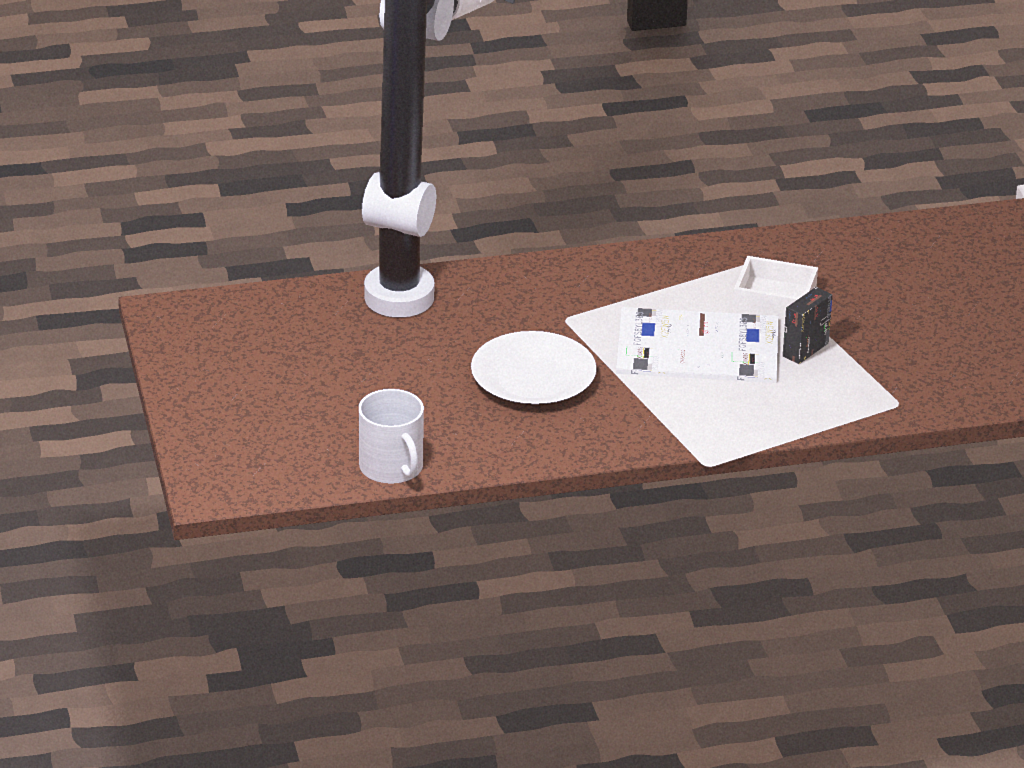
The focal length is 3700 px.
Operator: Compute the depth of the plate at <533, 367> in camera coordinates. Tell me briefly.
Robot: Estimated at 17.7 ft.
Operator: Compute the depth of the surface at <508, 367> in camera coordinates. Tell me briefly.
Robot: Estimated at 17.7 ft.
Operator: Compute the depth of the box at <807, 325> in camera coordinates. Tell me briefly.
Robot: Estimated at 17.6 ft.
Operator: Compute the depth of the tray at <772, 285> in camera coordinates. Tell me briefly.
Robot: Estimated at 18.3 ft.
